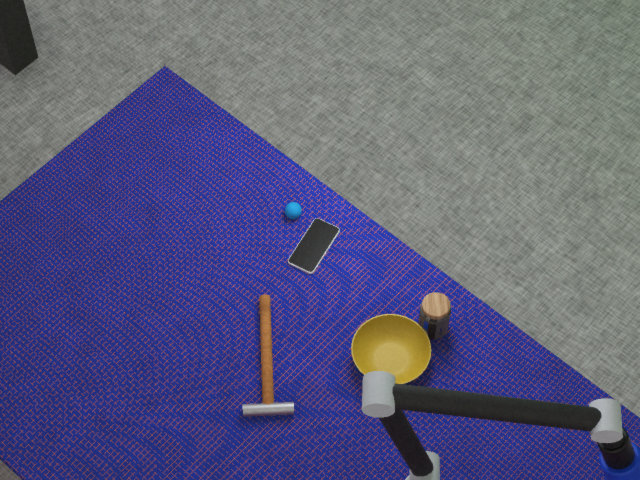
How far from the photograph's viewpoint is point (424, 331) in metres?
3.08

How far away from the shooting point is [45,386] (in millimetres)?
3055

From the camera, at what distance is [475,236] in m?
4.25

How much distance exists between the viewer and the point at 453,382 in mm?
3065

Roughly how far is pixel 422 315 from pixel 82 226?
2.735ft

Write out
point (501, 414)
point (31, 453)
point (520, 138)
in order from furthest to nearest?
1. point (520, 138)
2. point (31, 453)
3. point (501, 414)

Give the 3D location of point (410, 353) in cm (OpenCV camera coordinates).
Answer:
(20.1, 25.2, 309.7)

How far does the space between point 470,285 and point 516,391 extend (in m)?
1.12

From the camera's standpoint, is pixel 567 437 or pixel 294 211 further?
pixel 294 211

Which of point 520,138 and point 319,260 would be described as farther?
point 520,138

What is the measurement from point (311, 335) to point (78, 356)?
1.701 feet

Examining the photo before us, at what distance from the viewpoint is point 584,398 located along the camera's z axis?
3046mm

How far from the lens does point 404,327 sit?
3.11 meters

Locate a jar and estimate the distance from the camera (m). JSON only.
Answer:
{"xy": [435, 315], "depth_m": 3.032}

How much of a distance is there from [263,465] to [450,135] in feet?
5.83

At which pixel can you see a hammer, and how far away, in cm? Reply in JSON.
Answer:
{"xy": [267, 370], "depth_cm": 305.0}

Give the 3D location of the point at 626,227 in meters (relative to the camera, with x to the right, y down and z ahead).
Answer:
(0.936, -0.038, 4.269)

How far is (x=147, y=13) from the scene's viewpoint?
470.8 centimetres

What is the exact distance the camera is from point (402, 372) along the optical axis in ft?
10.08
